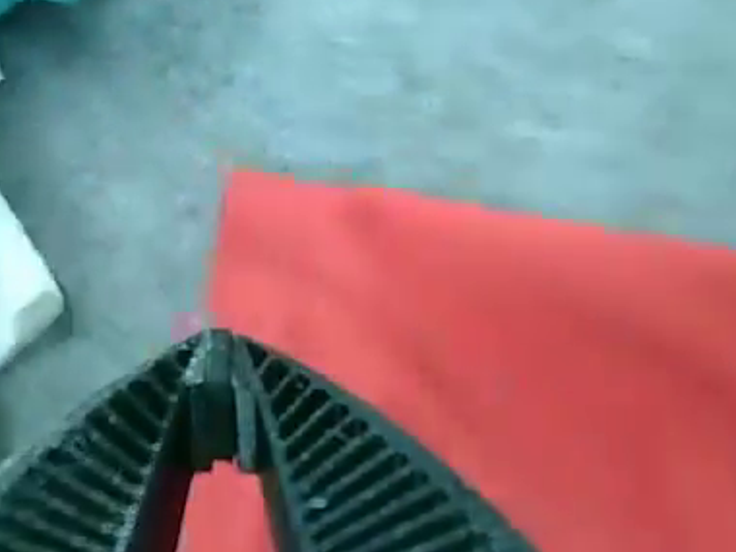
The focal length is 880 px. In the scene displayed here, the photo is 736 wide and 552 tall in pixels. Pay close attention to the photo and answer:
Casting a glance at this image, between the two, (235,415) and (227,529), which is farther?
(227,529)

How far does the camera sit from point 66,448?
0.322 feet

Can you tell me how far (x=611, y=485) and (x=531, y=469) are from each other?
1.7 cm

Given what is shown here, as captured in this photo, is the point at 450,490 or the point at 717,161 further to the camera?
the point at 717,161

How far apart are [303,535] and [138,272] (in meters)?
0.116

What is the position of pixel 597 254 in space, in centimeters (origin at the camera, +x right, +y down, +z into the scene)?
(5.0, -0.5, 20.3)

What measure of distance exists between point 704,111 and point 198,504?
14.3cm

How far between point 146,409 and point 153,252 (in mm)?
89

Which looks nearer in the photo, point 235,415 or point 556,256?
point 235,415

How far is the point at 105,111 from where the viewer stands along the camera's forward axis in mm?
194

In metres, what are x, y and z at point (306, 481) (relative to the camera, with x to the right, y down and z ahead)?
(-0.007, 0.022, 0.099)

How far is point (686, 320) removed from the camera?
0.203 meters

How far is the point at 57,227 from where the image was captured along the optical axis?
19.2 cm

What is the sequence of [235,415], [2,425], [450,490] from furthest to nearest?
[2,425] → [235,415] → [450,490]

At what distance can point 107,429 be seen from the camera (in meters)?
0.105

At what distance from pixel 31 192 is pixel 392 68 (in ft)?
0.284

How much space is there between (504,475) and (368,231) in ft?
0.197

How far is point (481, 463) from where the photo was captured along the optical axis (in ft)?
0.652

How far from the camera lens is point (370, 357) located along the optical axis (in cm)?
19.7

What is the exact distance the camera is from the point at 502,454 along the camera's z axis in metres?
0.199

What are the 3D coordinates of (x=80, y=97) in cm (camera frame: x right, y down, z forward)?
(-6.5, -4.0, 19.3)

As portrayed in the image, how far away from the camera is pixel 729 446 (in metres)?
0.203

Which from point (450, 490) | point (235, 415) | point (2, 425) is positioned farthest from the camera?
point (2, 425)
